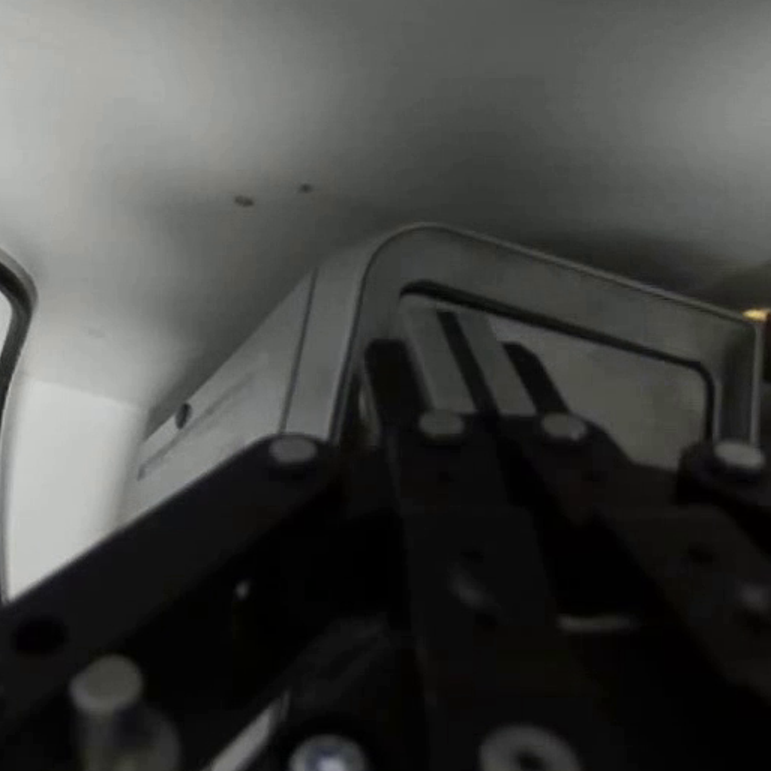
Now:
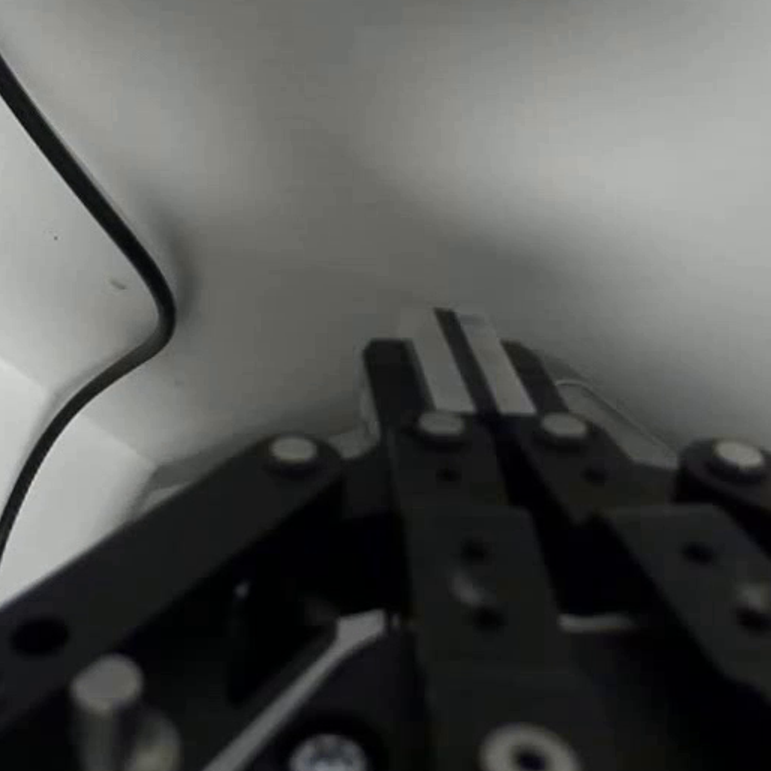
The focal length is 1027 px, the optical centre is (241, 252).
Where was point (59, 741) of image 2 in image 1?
on the gripper
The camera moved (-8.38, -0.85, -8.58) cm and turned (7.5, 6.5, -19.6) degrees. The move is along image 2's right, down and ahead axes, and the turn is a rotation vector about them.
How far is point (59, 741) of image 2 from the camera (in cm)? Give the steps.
Match in image 1: it moves with the camera, so can't triangulate
Depth ≈ 8.7 cm
